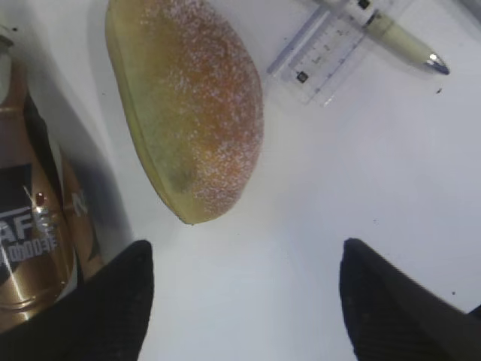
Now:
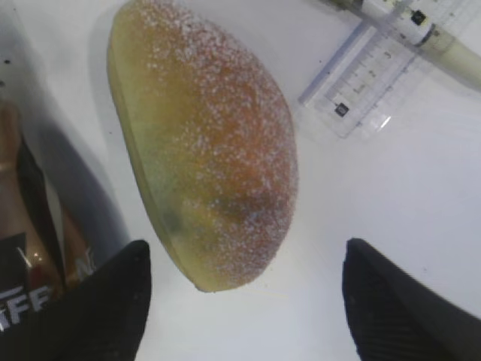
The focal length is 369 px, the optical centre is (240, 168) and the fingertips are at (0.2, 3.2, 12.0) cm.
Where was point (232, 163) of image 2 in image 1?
[207, 99]
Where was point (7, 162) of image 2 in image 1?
[14, 107]
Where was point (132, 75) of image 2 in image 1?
[127, 31]
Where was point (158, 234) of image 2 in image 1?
[144, 166]
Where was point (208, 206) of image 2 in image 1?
[188, 136]
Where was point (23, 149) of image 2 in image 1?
[29, 99]
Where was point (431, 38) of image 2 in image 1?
[374, 20]
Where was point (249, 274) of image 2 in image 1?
[221, 202]
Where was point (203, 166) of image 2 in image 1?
[184, 102]
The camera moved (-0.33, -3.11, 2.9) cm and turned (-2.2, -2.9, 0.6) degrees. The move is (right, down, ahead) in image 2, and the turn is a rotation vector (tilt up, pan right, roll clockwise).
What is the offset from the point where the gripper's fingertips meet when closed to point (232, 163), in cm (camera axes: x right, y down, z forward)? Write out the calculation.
Same point in image 1: (207, 99)
Lens distortion: small
Corrected for the turn = (207, 99) rotated by (2.2, 2.9, -0.6) degrees = (225, 85)
Shift in y = 85 - 163 = -78 px
Pixels from centre = 85 - 168 = -83 px
Depth = (focal length * move down - pixels from centre * move ahead) / shift = (369 * (-3.11) - (-83) * 2.9) / (-78) = (-1147.59 - (-240.7)) / (-78) = -906.89 / (-78) = 11.6 cm
Right of the camera = (x - centre x) * depth / focal length = (232 - 240) * 11.6 / 369 = -0.3 cm
Down from the camera = (y - centre y) * depth / focal length = (163 - 168) * 11.6 / 369 = -0.2 cm
Offset = (right, down, depth) - fingertips = (-0.3, -0.2, 11.6) - (0.2, 3.2, 12.0) = (-0.5, -3.4, -0.4) cm
Between the fingers? no
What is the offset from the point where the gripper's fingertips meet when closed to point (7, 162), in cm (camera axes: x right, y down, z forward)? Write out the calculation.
Same point in image 1: (14, 107)
Lens distortion: small
Corrected for the turn = (14, 107) rotated by (2.2, 2.9, -0.6) degrees = (37, 97)
Shift in y = 97 - 162 = -65 px
Pixels from centre = 97 - 168 = -71 px
Depth = (focal length * move down - pixels from centre * move ahead) / shift = (369 * (-3.11) - (-71) * 2.9) / (-65) = (-1147.59 - (-205.9)) / (-65) = -941.69 / (-65) = 14.5 cm
Right of the camera ~ -9.0 cm
Down from the camera ~ -0.2 cm
Offset = (right, down, depth) - fingertips = (-9.0, -0.2, 14.5) - (0.2, 3.2, 12.0) = (-9.2, -3.4, 2.5) cm
Between the fingers? no
